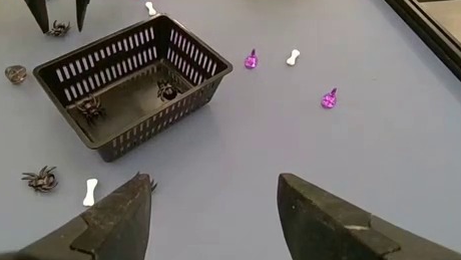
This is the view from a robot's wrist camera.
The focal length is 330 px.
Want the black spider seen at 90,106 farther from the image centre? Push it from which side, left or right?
right
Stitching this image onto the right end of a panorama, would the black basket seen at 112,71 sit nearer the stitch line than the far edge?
yes
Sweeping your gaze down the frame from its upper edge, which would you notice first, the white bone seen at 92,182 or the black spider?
the black spider
